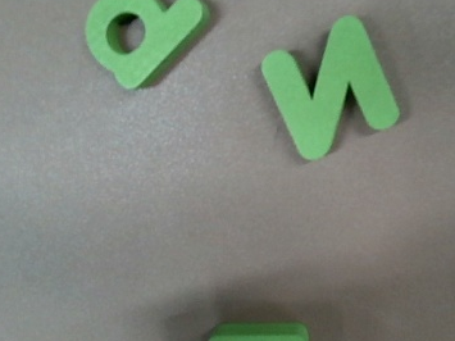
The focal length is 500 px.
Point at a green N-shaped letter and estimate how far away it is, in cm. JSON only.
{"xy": [350, 66], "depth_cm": 13.3}
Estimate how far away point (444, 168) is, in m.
0.143
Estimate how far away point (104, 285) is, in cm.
16.2
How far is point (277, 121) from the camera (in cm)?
14.6
